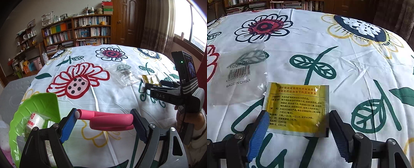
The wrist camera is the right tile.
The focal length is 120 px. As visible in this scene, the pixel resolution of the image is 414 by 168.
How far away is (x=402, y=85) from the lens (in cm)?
16.0

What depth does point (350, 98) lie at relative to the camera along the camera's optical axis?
0.459ft

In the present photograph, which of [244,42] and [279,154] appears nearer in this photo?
[279,154]

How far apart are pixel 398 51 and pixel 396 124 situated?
20.4 cm

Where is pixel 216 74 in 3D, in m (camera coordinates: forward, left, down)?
(0.145, 0.148, -0.015)

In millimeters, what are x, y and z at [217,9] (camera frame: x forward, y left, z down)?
(1157, 1429, -1171)

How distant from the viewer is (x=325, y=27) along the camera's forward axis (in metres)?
0.25

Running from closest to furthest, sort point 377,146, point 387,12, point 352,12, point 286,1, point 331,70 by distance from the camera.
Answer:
point 377,146 → point 331,70 → point 387,12 → point 286,1 → point 352,12

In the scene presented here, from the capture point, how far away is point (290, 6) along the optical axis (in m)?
1.38

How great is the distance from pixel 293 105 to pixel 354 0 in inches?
74.14

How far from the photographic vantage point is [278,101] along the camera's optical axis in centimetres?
13.0

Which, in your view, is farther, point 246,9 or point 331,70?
point 246,9

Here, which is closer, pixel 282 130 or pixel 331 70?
pixel 282 130

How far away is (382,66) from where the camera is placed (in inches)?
7.19

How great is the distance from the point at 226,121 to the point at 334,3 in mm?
1847

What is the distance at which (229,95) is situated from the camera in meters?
0.13

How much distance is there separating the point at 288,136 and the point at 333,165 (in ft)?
0.17

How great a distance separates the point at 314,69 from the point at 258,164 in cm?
13.5

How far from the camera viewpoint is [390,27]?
1.14 meters

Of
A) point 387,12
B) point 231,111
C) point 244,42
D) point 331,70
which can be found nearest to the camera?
point 231,111

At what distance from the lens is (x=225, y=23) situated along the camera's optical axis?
0.914 feet

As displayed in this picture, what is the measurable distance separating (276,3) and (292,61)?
1.67 meters

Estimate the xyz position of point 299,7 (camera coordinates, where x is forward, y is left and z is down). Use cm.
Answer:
(138.7, 13.3, -105.5)
